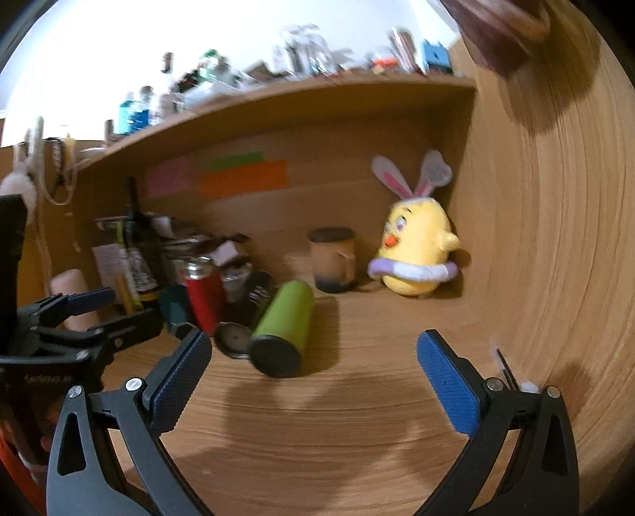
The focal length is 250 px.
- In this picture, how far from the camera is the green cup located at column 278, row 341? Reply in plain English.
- The distance between the lens and the green cup located at column 278, row 341 is 25.9 centimetres.
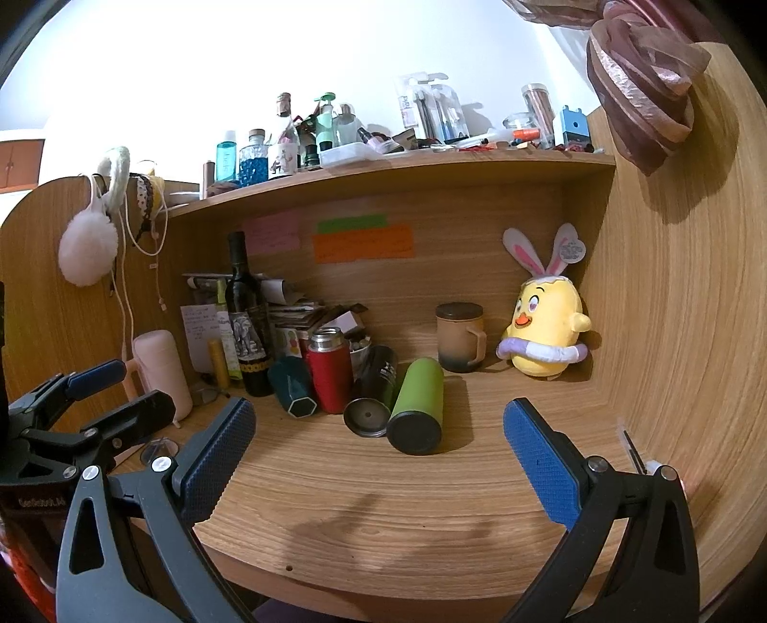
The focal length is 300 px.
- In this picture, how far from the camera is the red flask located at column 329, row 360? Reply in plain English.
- The distance between the lens and the red flask located at column 329, row 360 is 41.2 centimetres.
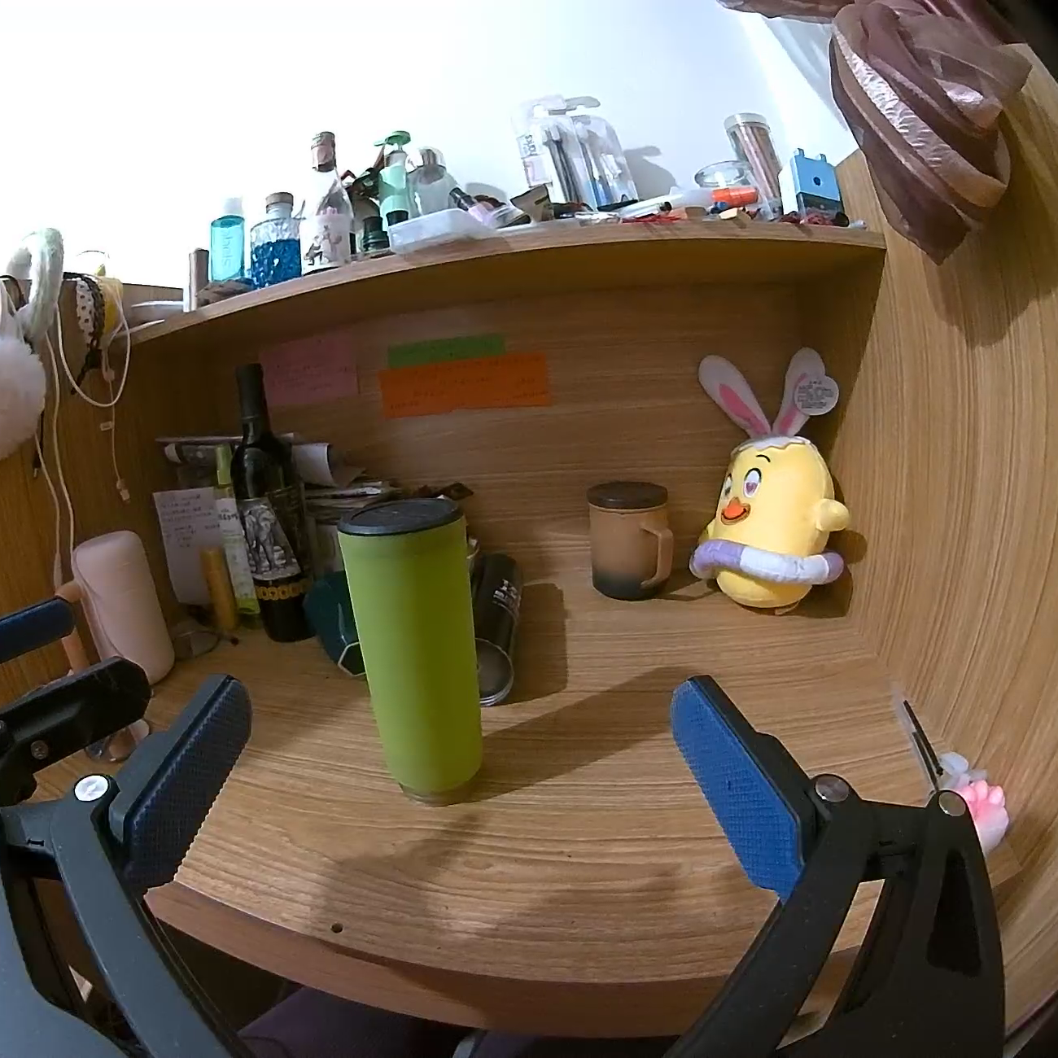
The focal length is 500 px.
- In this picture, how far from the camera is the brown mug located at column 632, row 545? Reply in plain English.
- The distance between the lens and the brown mug located at column 632, row 545 is 50.1 centimetres.
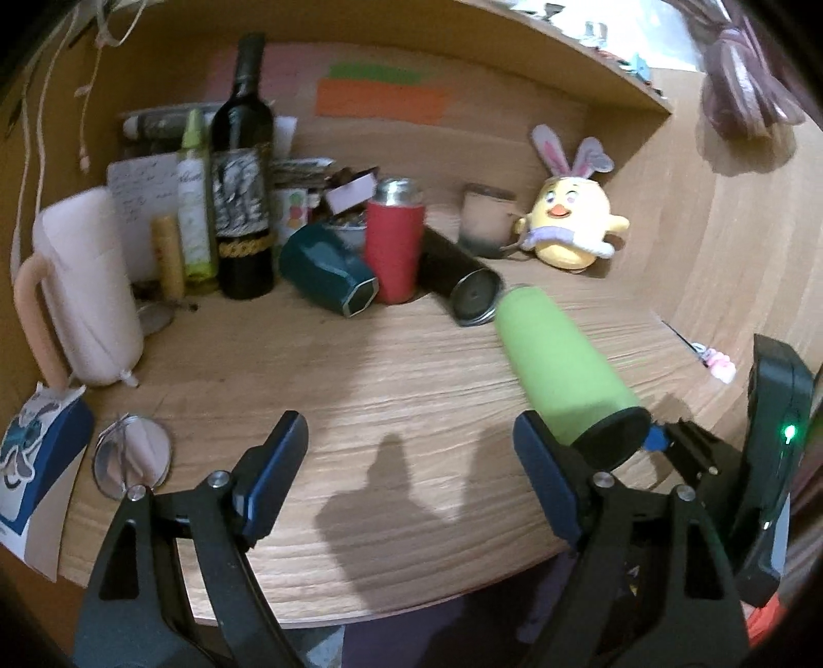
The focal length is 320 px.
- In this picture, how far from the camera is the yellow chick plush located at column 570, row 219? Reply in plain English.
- The distance between the lens and the yellow chick plush located at column 570, row 219 is 45.6 centimetres.
